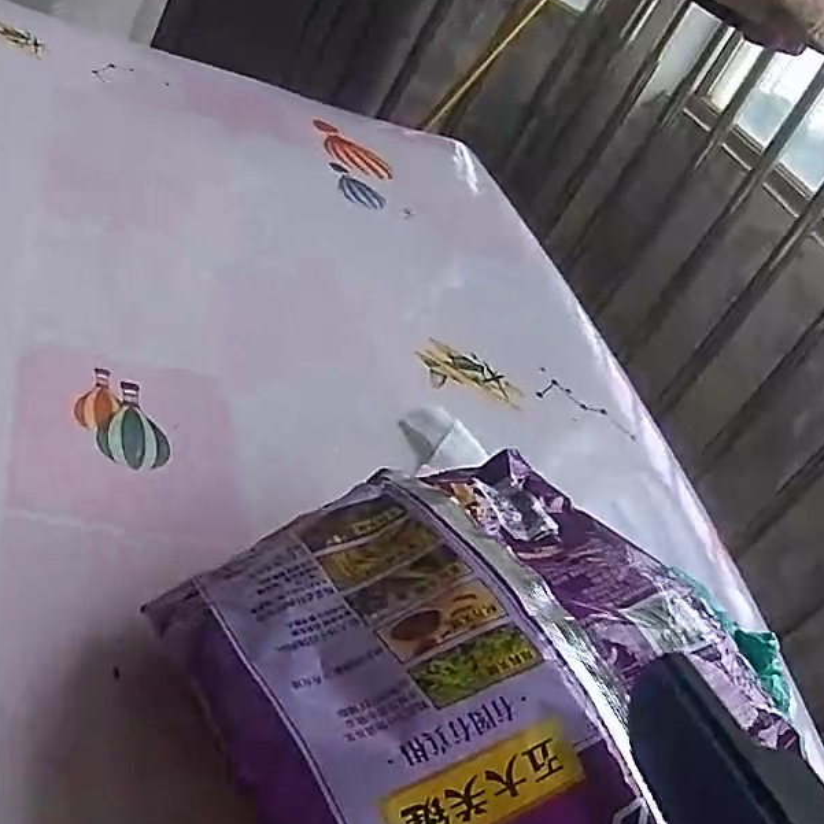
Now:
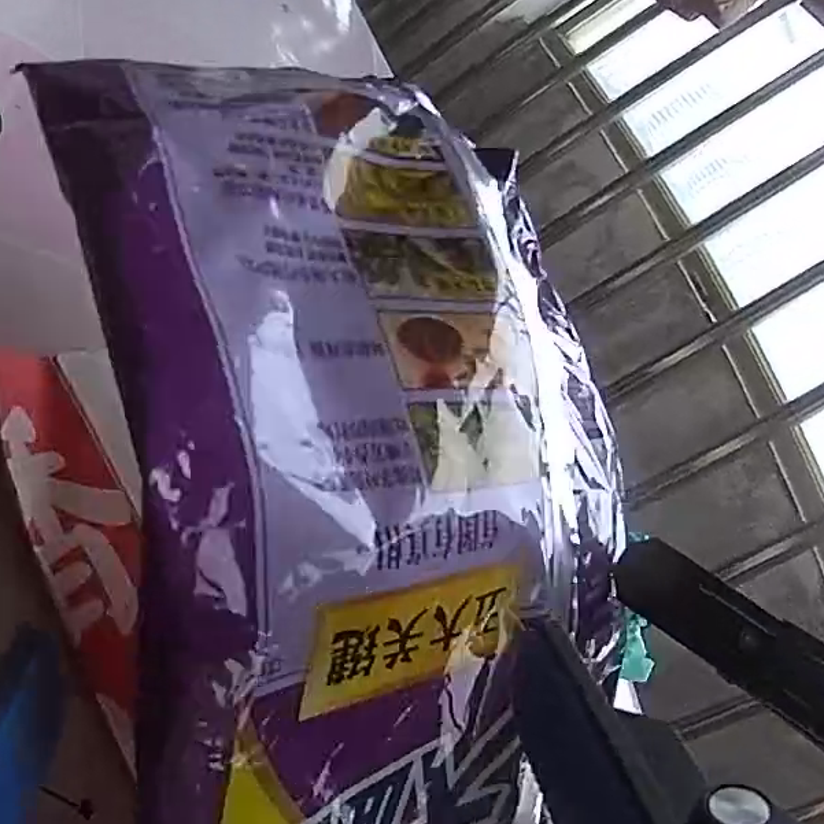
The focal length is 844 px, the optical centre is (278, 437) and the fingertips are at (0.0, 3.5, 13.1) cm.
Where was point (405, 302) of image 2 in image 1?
[393, 614]
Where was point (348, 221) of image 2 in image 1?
[346, 590]
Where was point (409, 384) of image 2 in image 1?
[405, 659]
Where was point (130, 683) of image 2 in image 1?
out of view
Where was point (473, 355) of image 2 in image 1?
[452, 617]
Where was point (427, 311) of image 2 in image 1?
[410, 611]
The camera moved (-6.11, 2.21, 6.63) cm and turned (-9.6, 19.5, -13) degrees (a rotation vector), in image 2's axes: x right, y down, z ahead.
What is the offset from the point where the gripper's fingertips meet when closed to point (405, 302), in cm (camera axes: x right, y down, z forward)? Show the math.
In image 1: (393, 614)
Lens distortion: small
Without the rotation = (393, 614) rotated by (9.6, -19.5, 13) degrees = (78, 460)
Shift in x = 78 - 405 = -327 px
Pixels from centre = 78 - 278 = -200 px
Depth = (focal length * move right - pixels from centre * move ahead) / shift = (844 * (-6.11) - (-200) * 6.63) / (-327) = (-5156.84 - (-1326)) / (-327) = -3830.84 / (-327) = 11.7 cm
Right of the camera = (x - centre x) * depth / focal length = (405 - 278) * 11.7 / 844 = 1.8 cm
Down from the camera = (y - centre y) * depth / focal length = (302 - 437) * 11.7 / 844 = -1.9 cm
From the fingertips = (right, down, depth) - fingertips = (1.8, -1.9, 11.7) - (0.0, 3.5, 13.1) = (1.8, -5.4, -1.4) cm
Between the fingers? no
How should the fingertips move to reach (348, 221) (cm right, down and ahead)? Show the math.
In image 1: (346, 590)
Lens distortion: small
Without the rotation = (346, 590) rotated by (9.6, -19.5, 13) degrees = (35, 428)
Shift in x = 35 - 348 = -313 px
Pixels from centre = 35 - 278 = -243 px
Depth = (focal length * move right - pixels from centre * move ahead) / shift = (844 * (-6.11) - (-243) * 6.63) / (-313) = (-5156.84 - (-1611.09)) / (-313) = -3545.75 / (-313) = 11.3 cm
Right of the camera = (x - centre x) * depth / focal length = (348 - 278) * 11.3 / 844 = 0.9 cm
Down from the camera = (y - centre y) * depth / focal length = (221 - 437) * 11.3 / 844 = -2.9 cm
From the fingertips = (right, down, depth) - fingertips = (0.9, -2.9, 11.3) - (0.0, 3.5, 13.1) = (0.9, -6.4, -1.8) cm
Between the fingers? no
